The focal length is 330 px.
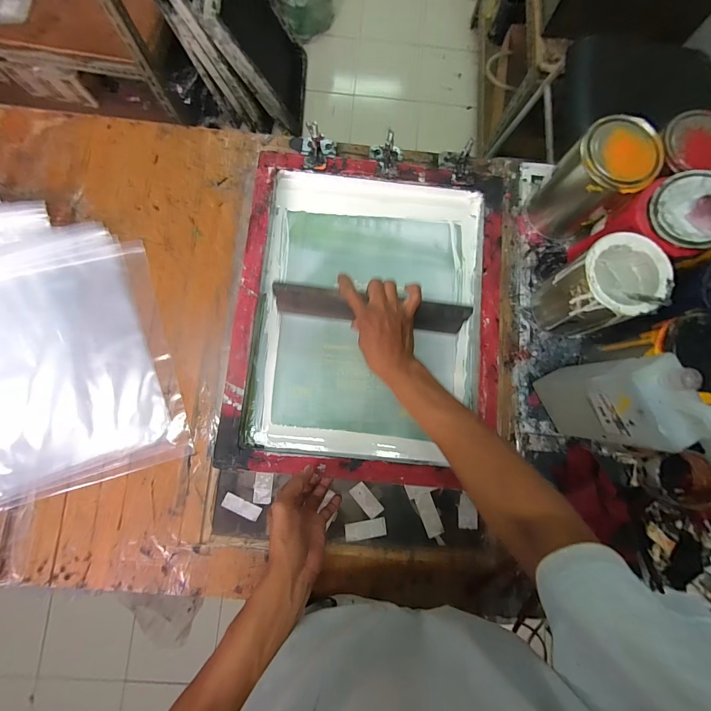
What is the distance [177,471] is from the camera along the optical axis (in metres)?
0.508

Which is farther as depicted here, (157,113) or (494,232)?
(157,113)

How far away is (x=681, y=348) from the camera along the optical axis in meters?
0.406

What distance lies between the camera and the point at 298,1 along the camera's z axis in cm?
132.5

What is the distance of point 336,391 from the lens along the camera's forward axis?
53.1 centimetres

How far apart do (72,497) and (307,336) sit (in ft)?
1.367

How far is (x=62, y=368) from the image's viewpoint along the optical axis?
514 millimetres

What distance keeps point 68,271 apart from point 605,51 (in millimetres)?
1083

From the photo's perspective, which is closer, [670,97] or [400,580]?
[400,580]

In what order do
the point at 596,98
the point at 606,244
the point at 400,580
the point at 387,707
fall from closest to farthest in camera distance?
the point at 387,707 → the point at 606,244 → the point at 400,580 → the point at 596,98

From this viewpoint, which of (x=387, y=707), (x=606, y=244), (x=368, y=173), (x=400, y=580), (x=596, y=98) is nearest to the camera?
(x=387, y=707)

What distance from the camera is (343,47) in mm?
1482

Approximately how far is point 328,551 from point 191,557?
201mm

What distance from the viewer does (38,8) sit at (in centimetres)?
98.4

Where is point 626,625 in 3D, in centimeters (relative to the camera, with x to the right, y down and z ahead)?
(17.4, 17.3, 21.5)

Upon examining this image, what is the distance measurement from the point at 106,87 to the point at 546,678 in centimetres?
202.7

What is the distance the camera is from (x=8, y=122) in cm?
57.8

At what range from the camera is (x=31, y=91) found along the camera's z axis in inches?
53.94

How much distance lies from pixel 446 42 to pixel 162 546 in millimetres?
2120

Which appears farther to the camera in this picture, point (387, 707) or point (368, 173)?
point (368, 173)

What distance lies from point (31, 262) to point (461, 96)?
1.682 meters

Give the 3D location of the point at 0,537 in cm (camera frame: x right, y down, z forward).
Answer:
(-49.9, 25.6, 47.1)

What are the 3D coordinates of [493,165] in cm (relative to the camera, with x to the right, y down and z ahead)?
(24.7, -33.8, 59.6)
